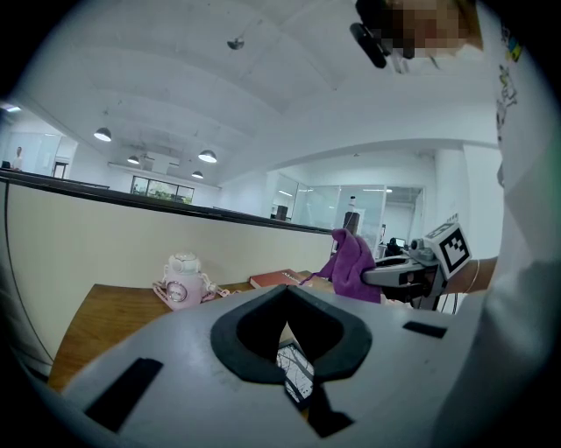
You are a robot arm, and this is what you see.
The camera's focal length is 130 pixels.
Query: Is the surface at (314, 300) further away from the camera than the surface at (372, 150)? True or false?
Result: false
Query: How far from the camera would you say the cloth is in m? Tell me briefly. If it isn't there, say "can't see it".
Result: About 0.21 meters.
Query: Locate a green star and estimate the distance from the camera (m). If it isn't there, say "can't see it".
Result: can't see it
